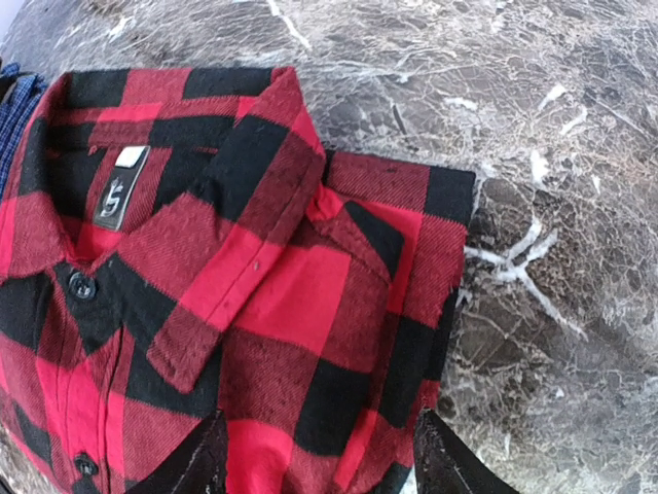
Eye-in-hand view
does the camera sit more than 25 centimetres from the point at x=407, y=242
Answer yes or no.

no

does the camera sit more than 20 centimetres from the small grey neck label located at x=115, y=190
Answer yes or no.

no

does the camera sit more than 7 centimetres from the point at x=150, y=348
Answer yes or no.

yes

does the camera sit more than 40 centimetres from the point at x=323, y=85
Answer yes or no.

no

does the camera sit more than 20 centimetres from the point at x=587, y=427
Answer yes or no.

no

